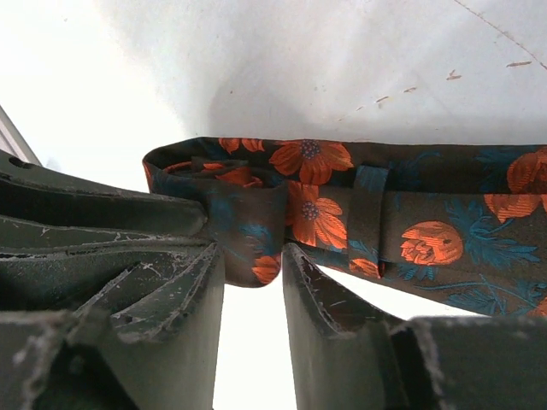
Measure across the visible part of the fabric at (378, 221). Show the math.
Actual size ≈ 6.0 cm
Edge pixels: (377, 282), (380, 144)
Size in pixels = sqrt((380 - 377)^2 + (282 - 144)^2) = 138 px
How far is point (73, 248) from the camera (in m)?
0.124
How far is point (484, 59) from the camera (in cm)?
12.6
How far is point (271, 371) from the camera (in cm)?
24.7
